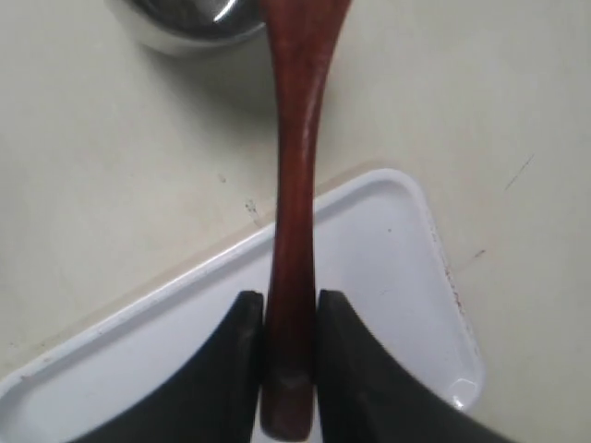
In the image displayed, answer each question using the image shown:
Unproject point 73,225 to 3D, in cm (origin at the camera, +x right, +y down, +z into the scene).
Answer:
(-10.6, 1.1, 22.0)

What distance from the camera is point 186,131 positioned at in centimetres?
22.5

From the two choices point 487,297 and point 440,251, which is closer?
point 440,251

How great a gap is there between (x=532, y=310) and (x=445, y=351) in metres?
0.074

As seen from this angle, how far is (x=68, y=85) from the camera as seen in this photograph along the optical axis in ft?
0.672

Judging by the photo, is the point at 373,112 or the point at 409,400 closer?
the point at 409,400

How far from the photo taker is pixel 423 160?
0.884 feet

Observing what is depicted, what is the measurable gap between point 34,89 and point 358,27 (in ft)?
0.516

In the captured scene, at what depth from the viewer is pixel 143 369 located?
0.811 ft

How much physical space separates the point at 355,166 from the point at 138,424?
209 mm

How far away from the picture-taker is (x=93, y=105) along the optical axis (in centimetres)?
21.0

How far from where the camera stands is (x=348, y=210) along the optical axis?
0.261 meters

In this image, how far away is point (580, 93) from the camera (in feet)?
0.957

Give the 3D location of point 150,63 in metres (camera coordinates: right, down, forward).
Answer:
(-0.067, -0.065, 0.212)

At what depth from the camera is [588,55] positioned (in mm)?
286

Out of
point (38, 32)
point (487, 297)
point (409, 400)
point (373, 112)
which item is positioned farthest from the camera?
point (487, 297)

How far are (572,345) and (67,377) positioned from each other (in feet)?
1.145
